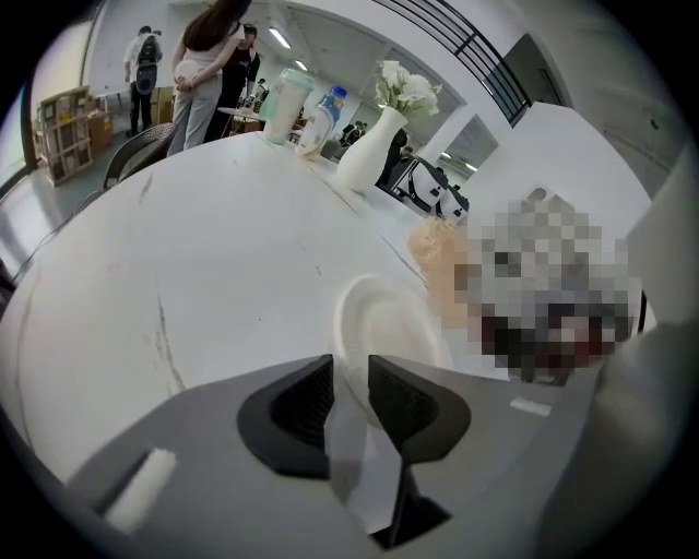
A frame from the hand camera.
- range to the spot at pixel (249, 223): 15.0 centimetres.
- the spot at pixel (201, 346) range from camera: 7.4 centimetres.
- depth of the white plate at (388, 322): 16.5 centimetres.
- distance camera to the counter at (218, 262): 11.0 centimetres.
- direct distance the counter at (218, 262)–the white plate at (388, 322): 16.4 centimetres.
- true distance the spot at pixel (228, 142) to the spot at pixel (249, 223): 28.2 centimetres.
